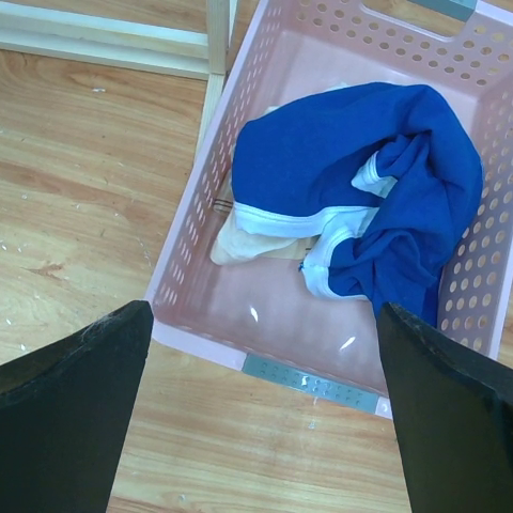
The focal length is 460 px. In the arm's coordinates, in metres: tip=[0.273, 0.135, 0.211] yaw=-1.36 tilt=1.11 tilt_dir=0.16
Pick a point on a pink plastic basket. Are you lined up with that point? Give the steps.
Pink plastic basket: at (241, 315)
Where the gripper would land if lowered vertically: (243, 344)
Offset right in the image ≈ -0.003 m
Offset up in the image ≈ 0.021 m
Image right, in the arm's axes = (cos(yaw), sin(yaw)) = (cos(-1.36), sin(-1.36)) = (0.209, -0.978)
Image up, in the arm's axes = (-sin(yaw), cos(yaw)) = (0.978, 0.209)
Move = offset right × image right + offset up × image up = -0.003 × (0.209, -0.978) + 0.021 × (0.978, 0.209) = (0.020, 0.007) m
New position = tip + move = (0.273, 0.135) + (0.020, 0.007) = (0.293, 0.142) m
Distance to move = √(0.020² + 0.007²) = 0.021 m
Lined up (within 0.02 m)? 0.021 ≥ 0.02, so no
